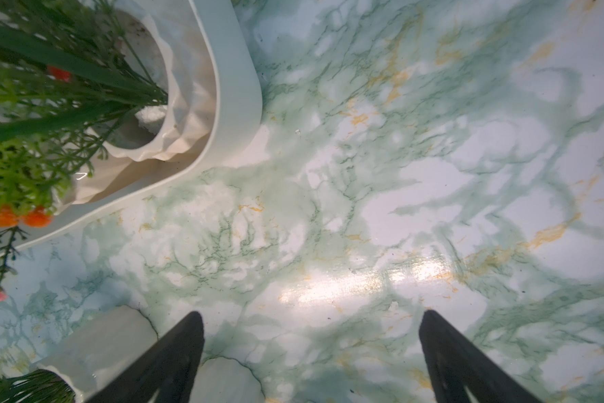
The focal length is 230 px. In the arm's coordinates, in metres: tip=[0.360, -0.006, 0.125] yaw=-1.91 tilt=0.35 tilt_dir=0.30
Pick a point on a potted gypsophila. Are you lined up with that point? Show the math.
Potted gypsophila: pixel (55, 89)
Going straight down, the gripper lands at: (332, 230)
Offset right in the picture ~ -0.103 m
Offset up in the picture ~ 0.089 m
Picture right, in the arm's axes = (cos(yaw), sin(yaw)) = (cos(-1.91), sin(-1.91)) = (-0.333, -0.943)
Picture up, in the arm's axes = (-sin(yaw), cos(yaw)) = (0.943, -0.333)
Move = offset right * picture right + offset up * picture up = -0.103 * (-0.333, -0.943) + 0.089 * (0.943, -0.333) = (0.118, 0.067) m
Target = tip + move = (0.360, -0.006) + (0.118, 0.067) = (0.478, 0.061) m
Distance to move = sqrt(0.118**2 + 0.067**2) = 0.136 m
Lined up (within 0.02 m)? 0.136 >= 0.02, so no
